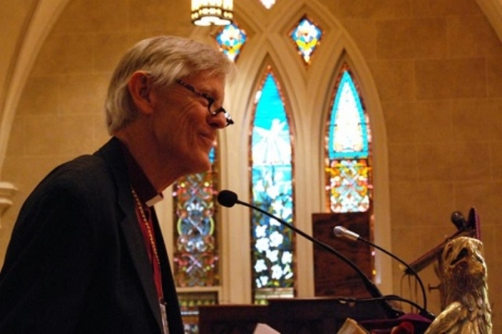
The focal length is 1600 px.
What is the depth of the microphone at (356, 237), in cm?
450.0
